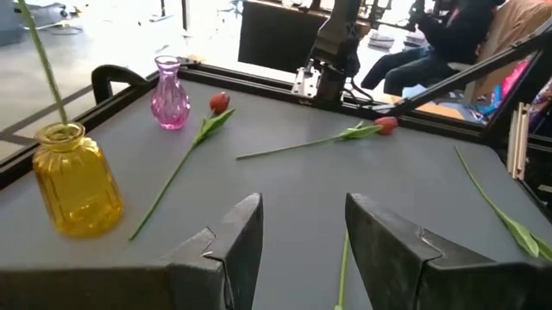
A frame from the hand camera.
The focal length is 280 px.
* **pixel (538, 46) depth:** 48.6 cm.
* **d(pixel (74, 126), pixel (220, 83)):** 39.9 cm.
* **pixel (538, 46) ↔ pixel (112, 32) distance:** 401.1 cm.
